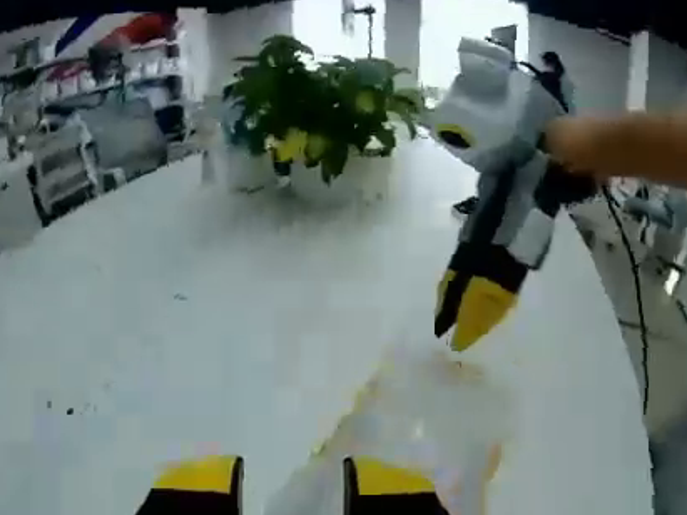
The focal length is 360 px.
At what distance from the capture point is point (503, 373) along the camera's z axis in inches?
13.62

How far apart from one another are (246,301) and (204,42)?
6.660 metres

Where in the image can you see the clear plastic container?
(410, 432)

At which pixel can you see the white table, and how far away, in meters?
[134,331], 0.379 meters

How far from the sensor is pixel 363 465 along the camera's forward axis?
9.4 cm

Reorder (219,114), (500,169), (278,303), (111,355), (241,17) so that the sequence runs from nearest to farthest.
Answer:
(500,169), (111,355), (278,303), (219,114), (241,17)

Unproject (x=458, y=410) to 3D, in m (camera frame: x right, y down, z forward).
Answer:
(0.115, 0.142, 0.305)

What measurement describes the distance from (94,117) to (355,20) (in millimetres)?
1676

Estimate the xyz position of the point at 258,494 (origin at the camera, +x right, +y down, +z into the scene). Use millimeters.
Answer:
(-62, 183, 225)

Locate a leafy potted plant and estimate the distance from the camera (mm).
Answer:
(318, 106), 573 mm

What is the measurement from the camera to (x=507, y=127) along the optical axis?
18.8cm

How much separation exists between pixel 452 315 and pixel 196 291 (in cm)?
35.0

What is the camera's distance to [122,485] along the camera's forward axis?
208 millimetres

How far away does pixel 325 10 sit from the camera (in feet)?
15.520

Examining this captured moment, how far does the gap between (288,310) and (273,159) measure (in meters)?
0.417

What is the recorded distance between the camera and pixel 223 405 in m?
0.300

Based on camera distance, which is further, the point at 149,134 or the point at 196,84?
the point at 196,84

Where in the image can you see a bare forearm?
[652,147]

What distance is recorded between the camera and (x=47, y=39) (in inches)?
125.29

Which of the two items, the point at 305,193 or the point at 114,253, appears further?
the point at 305,193

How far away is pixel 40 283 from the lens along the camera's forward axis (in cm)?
46.4
